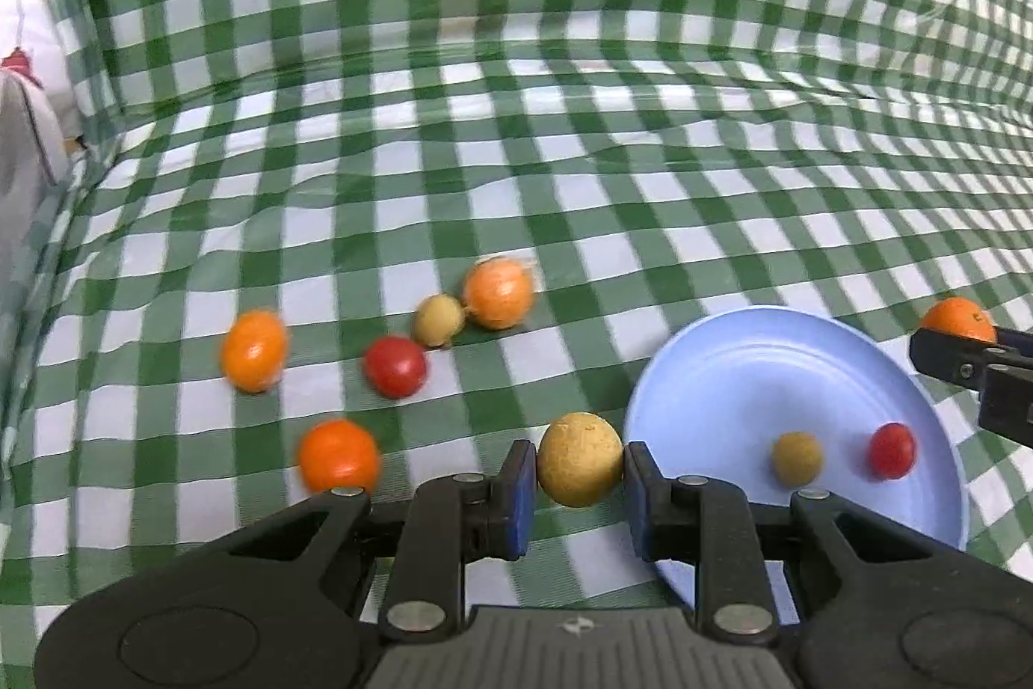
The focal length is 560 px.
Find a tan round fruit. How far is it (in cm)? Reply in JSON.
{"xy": [579, 463], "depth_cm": 14.1}
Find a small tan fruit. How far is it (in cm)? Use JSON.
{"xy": [438, 322], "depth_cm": 28.8}
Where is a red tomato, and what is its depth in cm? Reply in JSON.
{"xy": [396, 365], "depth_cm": 26.4}
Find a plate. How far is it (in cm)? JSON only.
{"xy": [749, 375], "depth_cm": 30.5}
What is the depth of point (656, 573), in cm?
23.3
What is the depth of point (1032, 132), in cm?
66.5
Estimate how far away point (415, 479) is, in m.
0.25
